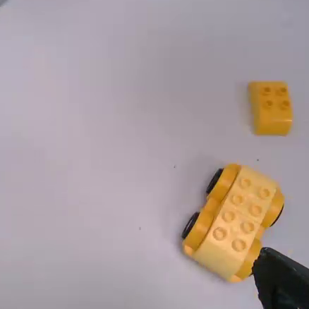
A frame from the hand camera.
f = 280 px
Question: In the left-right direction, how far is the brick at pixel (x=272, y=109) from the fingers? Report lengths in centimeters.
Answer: 15 cm right

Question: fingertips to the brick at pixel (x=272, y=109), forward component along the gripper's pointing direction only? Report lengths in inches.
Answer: Roughly 8 in

